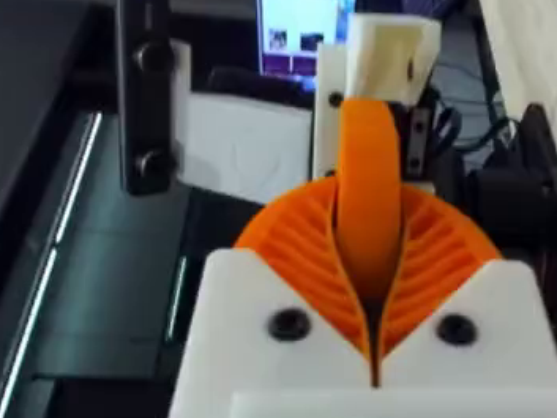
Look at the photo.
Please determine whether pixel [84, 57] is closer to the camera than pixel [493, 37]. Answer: Nope.
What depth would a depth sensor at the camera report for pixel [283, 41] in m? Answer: 2.44 meters.
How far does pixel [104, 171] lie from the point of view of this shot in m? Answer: 3.43 meters.
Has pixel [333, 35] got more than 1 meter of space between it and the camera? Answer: Yep.
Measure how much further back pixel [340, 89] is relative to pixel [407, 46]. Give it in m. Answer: 0.05 meters.
